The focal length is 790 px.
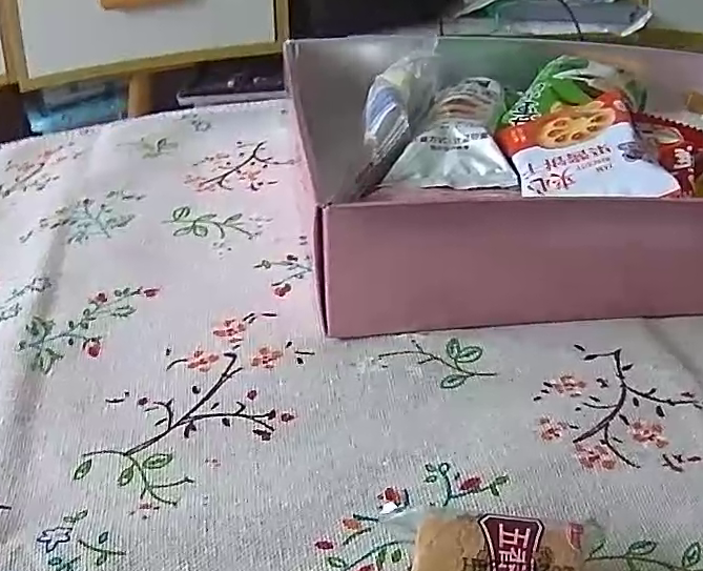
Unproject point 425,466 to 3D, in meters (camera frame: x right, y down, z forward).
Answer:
(0.018, 0.045, 0.192)

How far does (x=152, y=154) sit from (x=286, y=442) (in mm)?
216

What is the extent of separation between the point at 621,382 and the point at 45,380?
17.5 centimetres

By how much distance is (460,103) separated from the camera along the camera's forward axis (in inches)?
12.54

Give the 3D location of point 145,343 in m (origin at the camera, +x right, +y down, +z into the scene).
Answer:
(-0.066, 0.017, 0.244)

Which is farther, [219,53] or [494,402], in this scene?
[219,53]

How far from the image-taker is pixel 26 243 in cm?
30.6

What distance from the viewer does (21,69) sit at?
1.025 metres

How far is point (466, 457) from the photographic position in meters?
0.194

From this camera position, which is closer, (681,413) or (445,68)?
(681,413)

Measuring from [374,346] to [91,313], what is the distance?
0.326ft

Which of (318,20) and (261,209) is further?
(318,20)

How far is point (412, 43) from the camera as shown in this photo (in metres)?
0.380

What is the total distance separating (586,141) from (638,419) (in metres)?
0.101

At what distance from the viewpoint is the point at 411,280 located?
23.1cm

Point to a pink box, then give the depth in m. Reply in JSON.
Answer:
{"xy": [621, 253], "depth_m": 0.233}

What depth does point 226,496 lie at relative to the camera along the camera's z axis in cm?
18.7

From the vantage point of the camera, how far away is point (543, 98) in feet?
1.017
